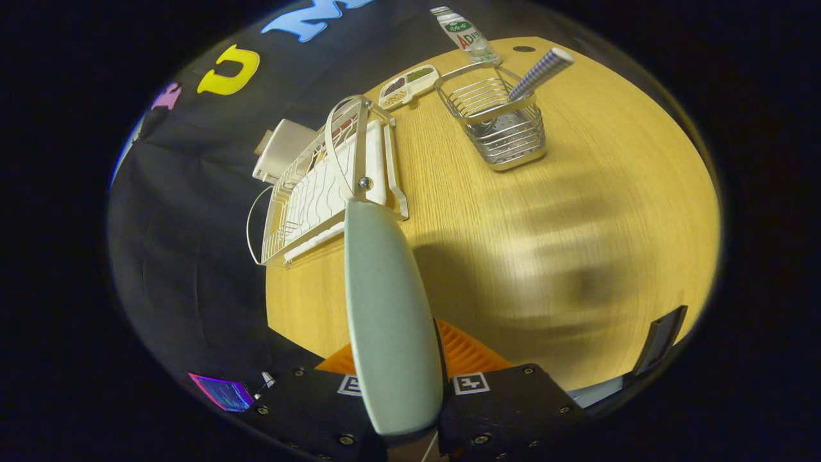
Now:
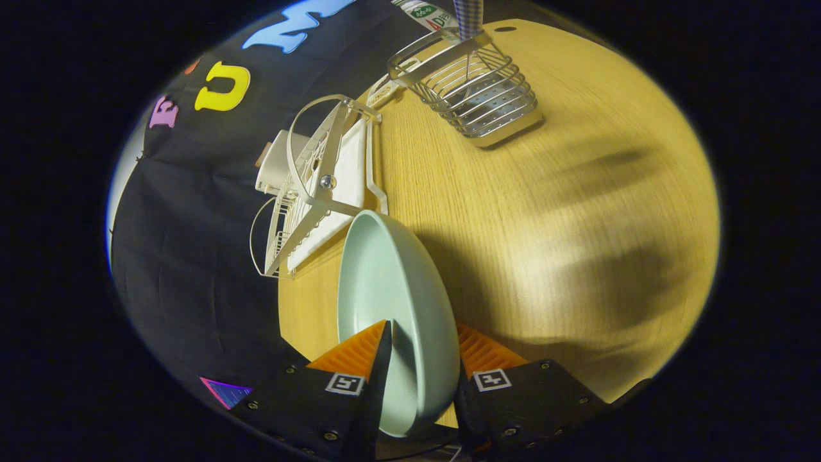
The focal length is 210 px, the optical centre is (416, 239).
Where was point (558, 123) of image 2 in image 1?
[555, 158]
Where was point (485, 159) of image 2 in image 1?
[496, 179]
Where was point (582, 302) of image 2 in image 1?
[560, 285]
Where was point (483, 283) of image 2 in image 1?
[493, 272]
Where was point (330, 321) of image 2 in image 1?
[338, 308]
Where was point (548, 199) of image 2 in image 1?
[542, 220]
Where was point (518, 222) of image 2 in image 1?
[519, 230]
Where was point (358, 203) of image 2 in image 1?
[381, 202]
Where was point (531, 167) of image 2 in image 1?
[531, 192]
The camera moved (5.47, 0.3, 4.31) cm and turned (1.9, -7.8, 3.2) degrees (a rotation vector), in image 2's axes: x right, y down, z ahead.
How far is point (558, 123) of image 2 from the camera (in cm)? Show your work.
Same point in image 1: (555, 158)
Lens distortion: too large to triangulate
Estimated depth ~ 10.5 cm
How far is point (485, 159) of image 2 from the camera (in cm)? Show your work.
Same point in image 1: (496, 179)
Lens distortion: too large to triangulate
Estimated depth ~ 15.1 cm
